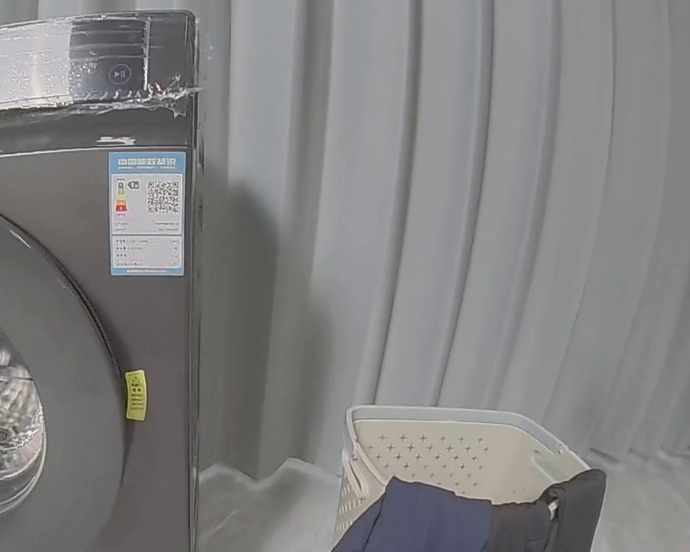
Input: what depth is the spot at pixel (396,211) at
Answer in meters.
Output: Roughly 0.989 m
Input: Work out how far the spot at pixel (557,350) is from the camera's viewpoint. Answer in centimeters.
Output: Roughly 121.5 cm
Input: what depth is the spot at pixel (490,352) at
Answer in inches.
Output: Roughly 45.6 in
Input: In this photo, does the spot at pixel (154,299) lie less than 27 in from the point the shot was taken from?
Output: Yes
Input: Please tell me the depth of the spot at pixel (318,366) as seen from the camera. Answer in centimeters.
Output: Roughly 107.5 cm
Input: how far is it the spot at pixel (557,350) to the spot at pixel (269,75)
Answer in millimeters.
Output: Roughly 992 mm
